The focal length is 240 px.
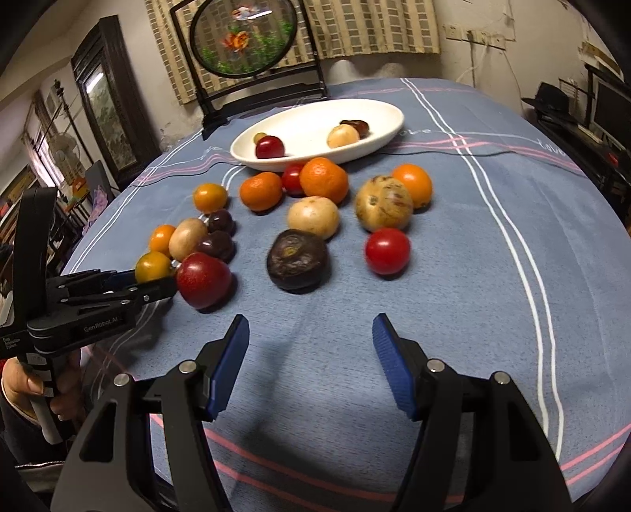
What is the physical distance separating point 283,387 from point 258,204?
0.170m

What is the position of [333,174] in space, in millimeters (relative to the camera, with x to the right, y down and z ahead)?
(18, -70, 197)

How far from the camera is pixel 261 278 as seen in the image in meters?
0.180

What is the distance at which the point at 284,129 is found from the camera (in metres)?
0.384

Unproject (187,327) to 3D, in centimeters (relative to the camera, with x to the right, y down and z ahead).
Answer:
(-9.3, 5.3, 15.9)

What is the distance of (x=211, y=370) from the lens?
0.239ft

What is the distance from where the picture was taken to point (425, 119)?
12.28 inches

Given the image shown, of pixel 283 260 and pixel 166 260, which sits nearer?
pixel 283 260

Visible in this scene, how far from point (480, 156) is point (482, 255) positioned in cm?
15.8

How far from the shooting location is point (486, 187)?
0.190 m

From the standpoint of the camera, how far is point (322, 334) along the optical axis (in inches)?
5.46

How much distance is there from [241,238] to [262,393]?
5.73 inches

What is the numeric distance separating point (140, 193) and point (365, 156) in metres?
0.453

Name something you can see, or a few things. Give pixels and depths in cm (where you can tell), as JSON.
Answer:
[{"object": "dark wrinkled fruit", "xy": [296, 258], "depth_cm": 15.7}, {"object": "black-framed round screen", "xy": [245, 38]}, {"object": "red tomato", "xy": [387, 251], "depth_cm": 14.3}]

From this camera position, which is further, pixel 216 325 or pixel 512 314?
pixel 216 325

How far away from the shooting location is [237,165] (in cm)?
34.2

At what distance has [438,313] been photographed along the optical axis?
12.9cm

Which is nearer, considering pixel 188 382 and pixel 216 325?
pixel 188 382
